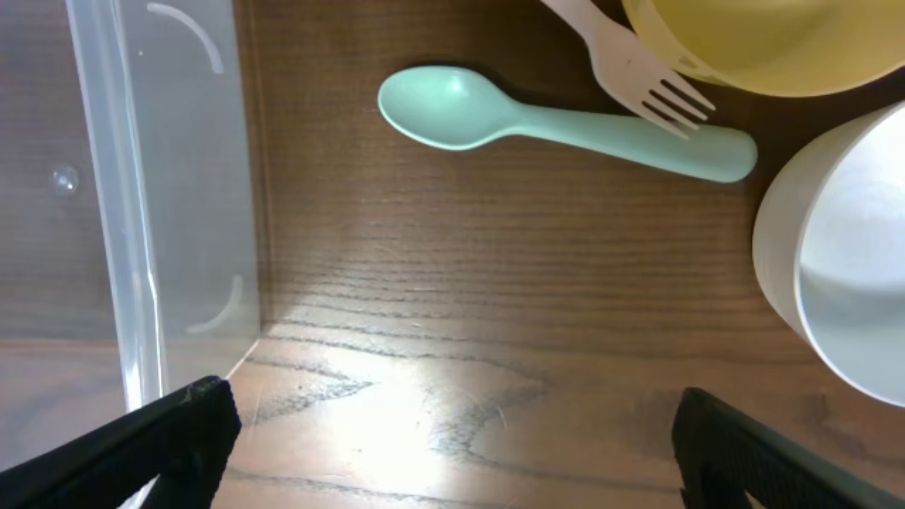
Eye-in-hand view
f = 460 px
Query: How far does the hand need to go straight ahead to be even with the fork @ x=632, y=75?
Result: Around 131 mm to go.
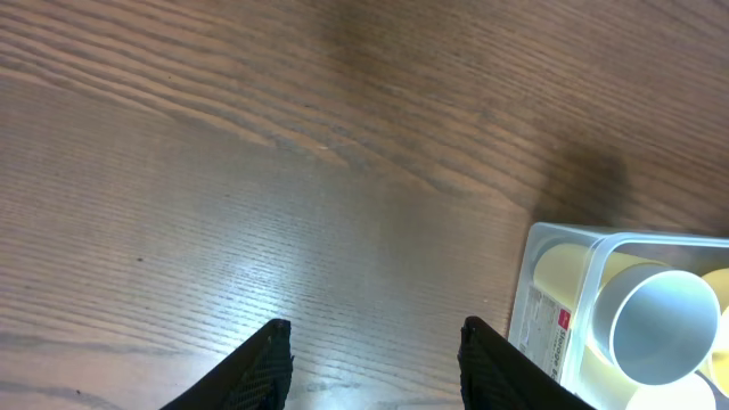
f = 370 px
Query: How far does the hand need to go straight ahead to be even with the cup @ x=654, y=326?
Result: Around 112 mm to go.
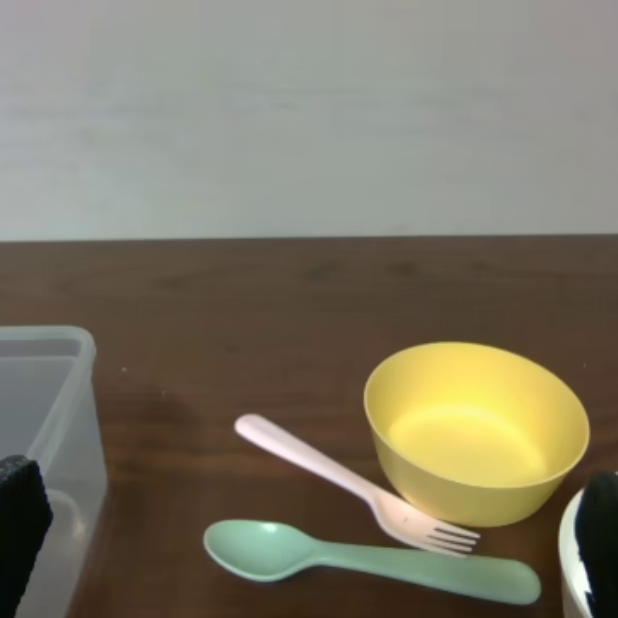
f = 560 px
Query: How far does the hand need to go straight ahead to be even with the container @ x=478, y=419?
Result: Around 226 mm to go.
